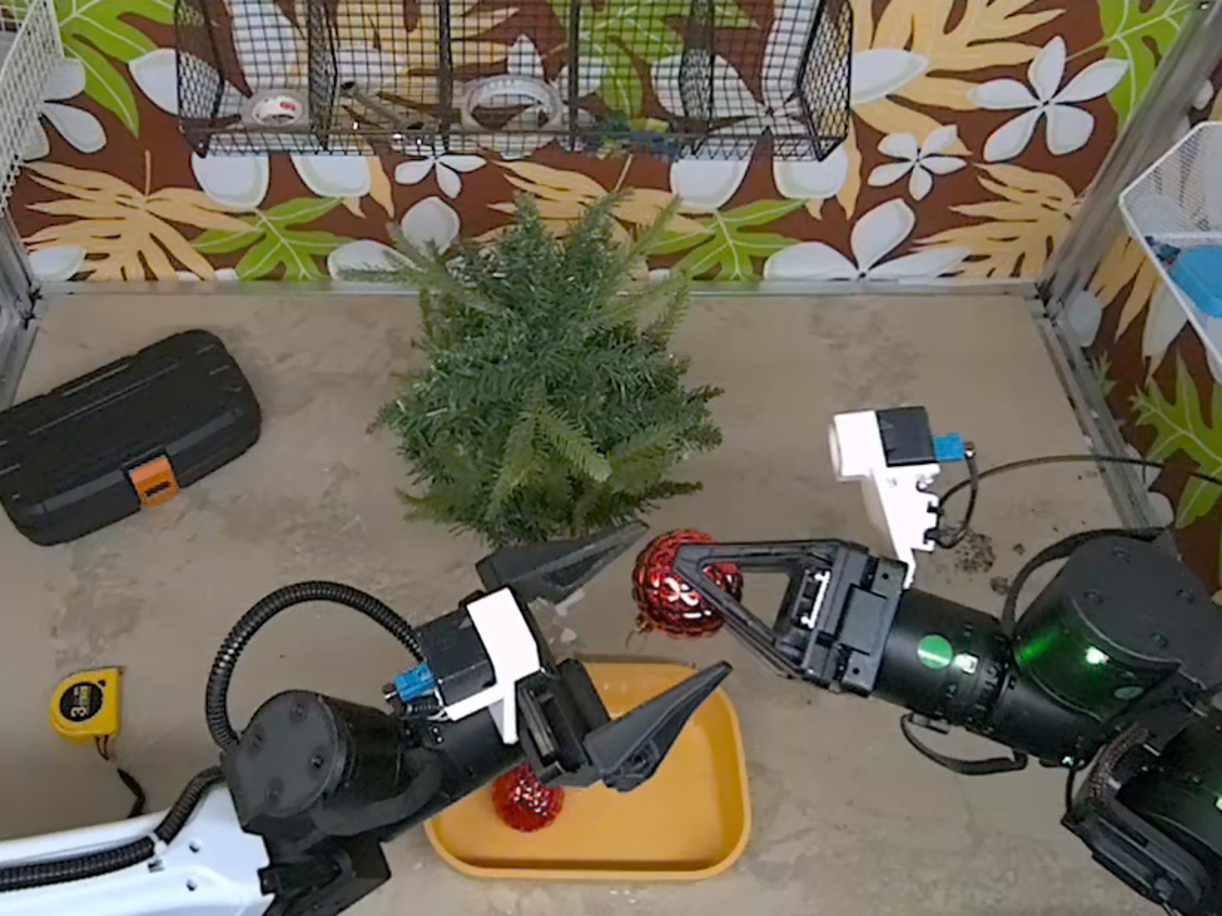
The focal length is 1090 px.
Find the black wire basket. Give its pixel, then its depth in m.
(321, 31), 0.981 m
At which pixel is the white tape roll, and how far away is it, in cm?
(513, 95), 100.5 cm
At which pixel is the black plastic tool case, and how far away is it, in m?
(89, 449), 1.024 m
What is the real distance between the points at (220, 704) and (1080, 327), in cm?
112.1
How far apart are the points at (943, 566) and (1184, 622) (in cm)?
59.9
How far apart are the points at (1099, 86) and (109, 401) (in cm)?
101.2
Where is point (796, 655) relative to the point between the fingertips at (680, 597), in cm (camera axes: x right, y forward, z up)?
4.5, -4.5, -1.8
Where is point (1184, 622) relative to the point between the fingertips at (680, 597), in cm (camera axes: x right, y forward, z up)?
18.2, -10.4, 0.9
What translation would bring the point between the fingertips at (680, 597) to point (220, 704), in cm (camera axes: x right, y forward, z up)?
-22.1, -3.0, -4.5
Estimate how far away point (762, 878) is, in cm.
83.8
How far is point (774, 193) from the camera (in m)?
1.172
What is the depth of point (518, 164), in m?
1.148
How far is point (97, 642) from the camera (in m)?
0.964
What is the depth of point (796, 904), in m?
0.826
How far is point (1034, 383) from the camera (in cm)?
117.8
